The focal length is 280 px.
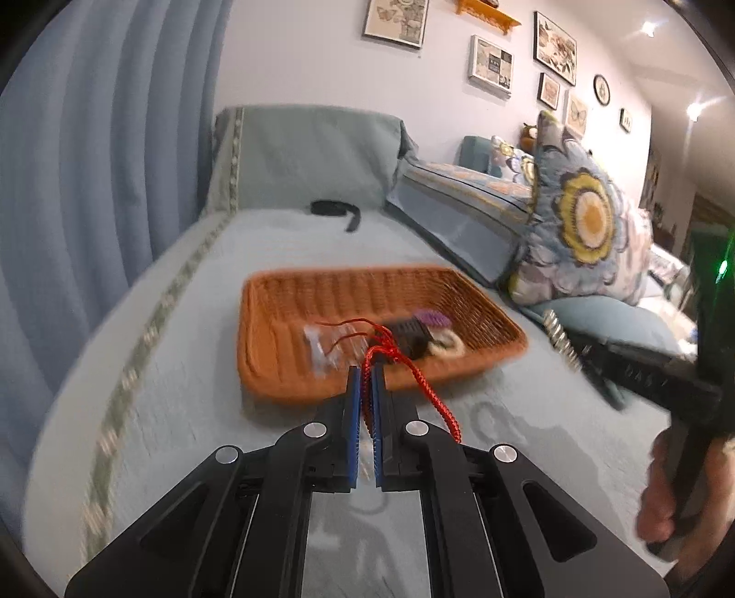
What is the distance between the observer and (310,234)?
2.327 feet

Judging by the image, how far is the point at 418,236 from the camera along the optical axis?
2.808 feet

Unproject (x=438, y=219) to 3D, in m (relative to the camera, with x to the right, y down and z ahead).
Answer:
(0.212, -0.250, 0.792)

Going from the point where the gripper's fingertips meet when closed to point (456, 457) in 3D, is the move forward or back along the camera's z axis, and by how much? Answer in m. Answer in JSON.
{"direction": "back", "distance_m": 0.064}

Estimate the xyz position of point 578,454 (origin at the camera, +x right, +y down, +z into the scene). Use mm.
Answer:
(227, 162, 207)

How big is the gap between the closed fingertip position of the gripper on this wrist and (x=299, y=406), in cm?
14.4

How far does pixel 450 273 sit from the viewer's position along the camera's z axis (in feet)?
1.291

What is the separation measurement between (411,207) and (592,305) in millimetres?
706

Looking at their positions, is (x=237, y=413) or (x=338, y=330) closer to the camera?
(x=237, y=413)

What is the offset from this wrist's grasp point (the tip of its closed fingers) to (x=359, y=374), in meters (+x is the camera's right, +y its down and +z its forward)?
(-0.003, -0.004, -0.009)

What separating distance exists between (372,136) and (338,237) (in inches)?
24.48

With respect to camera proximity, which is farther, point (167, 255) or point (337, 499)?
point (167, 255)

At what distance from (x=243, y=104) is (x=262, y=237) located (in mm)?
814

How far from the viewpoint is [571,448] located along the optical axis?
0.215m

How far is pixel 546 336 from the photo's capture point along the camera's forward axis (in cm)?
42.8

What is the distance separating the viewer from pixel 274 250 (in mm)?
589

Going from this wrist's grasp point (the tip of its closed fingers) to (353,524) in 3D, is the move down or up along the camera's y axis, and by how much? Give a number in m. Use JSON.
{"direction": "down", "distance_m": 0.122}

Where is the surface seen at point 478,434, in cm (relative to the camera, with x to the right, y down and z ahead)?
(10.6, 12.5, 23.5)

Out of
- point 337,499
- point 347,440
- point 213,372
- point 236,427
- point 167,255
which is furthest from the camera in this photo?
point 167,255

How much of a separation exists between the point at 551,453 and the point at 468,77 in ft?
5.428

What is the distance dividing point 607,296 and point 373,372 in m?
0.604

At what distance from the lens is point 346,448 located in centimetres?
7.3

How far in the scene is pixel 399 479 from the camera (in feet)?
0.218

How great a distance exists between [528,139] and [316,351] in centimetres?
174.6

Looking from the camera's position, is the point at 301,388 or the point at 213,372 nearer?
the point at 301,388

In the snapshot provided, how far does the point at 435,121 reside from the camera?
1191mm

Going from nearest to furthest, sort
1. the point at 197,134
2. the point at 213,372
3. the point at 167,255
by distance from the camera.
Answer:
1. the point at 213,372
2. the point at 167,255
3. the point at 197,134
